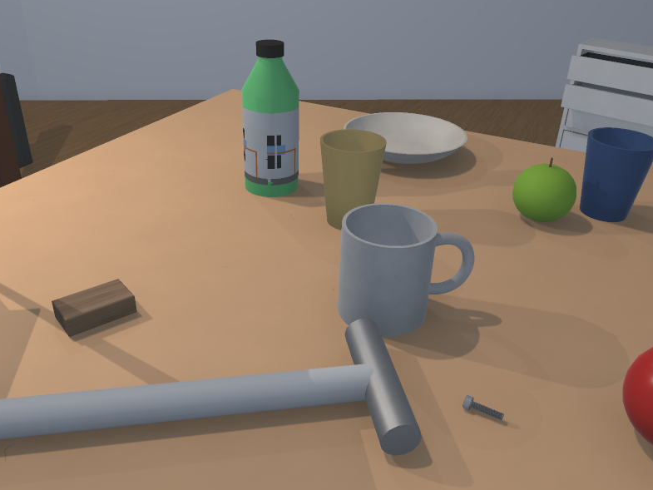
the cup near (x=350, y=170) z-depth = 61.0 cm.
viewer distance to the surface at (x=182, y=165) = 78.9 cm.
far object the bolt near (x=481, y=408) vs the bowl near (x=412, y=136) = The bowl.
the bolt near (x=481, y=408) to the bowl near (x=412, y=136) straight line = 54.1 cm.
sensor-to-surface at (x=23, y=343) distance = 47.8 cm.
